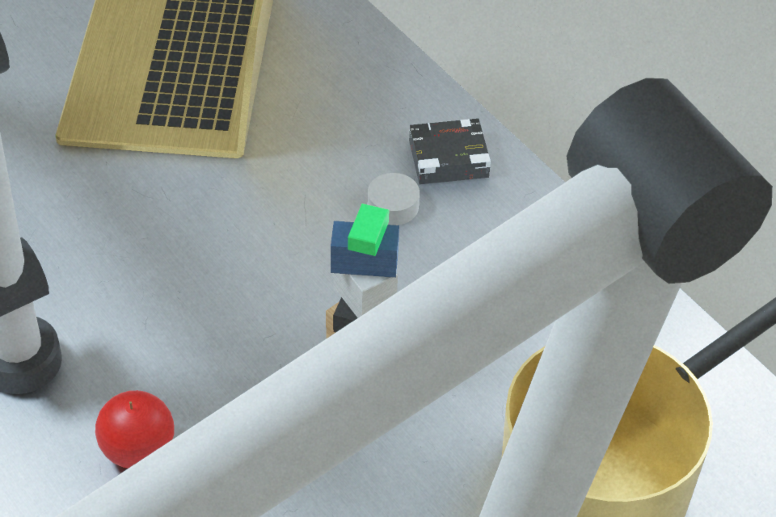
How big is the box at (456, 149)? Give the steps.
Actual size ≈ 8.8 cm
Edges: (412, 154), (486, 147)
Apparent size = sqrt((486 - 412)^2 + (154 - 147)^2) = 74 px
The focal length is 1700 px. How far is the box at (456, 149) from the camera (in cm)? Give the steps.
Depth = focal length * actual size / apparent size = 1700 * 8.8 / 74 = 202.2 cm
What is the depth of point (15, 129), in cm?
203.6
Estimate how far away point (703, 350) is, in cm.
169.3
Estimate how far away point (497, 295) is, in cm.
107.2
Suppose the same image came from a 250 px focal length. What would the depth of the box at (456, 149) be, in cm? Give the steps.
Depth = focal length * actual size / apparent size = 250 * 8.8 / 74 = 29.7 cm
